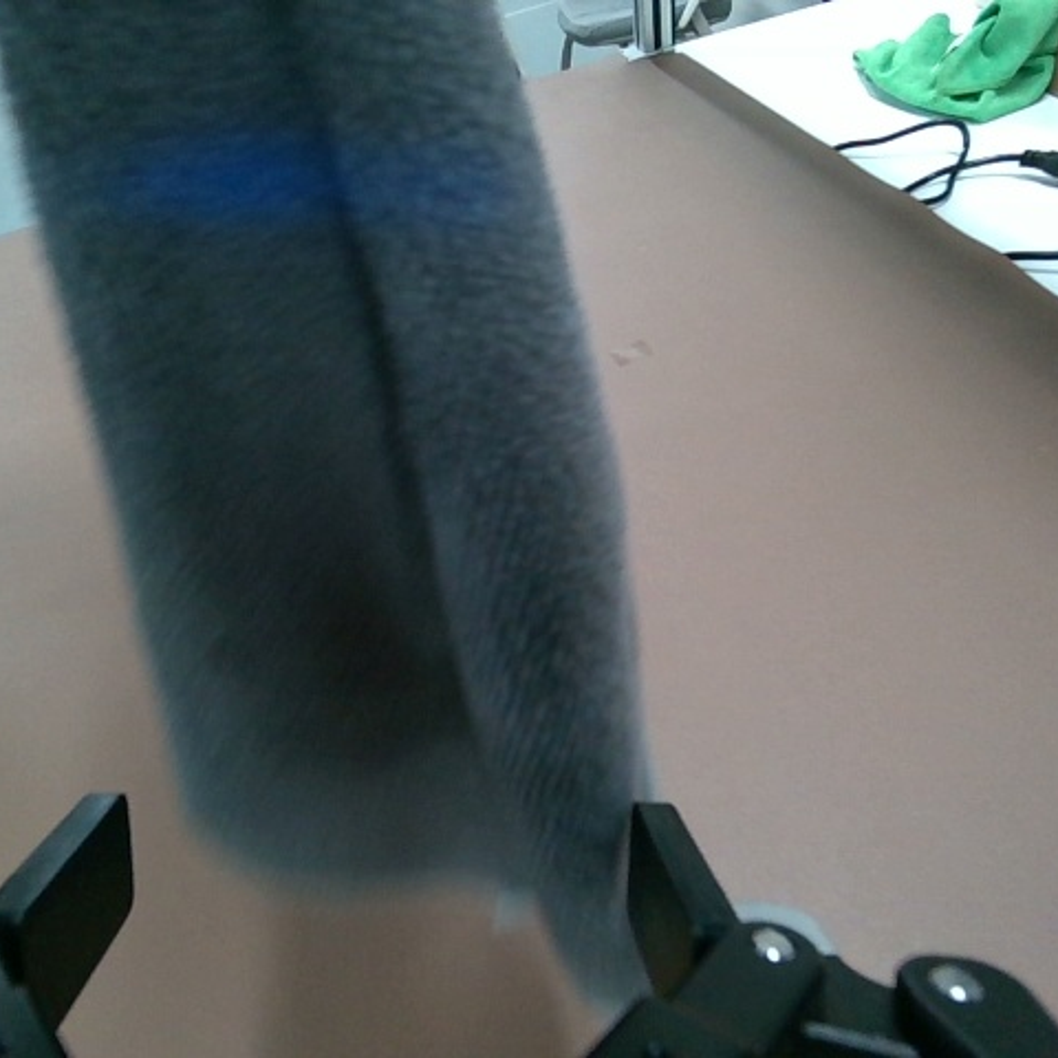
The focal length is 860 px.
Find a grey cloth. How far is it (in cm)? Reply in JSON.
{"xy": [294, 199], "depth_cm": 15.6}
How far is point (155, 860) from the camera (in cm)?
41.7
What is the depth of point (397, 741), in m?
0.188
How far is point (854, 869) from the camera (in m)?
0.346
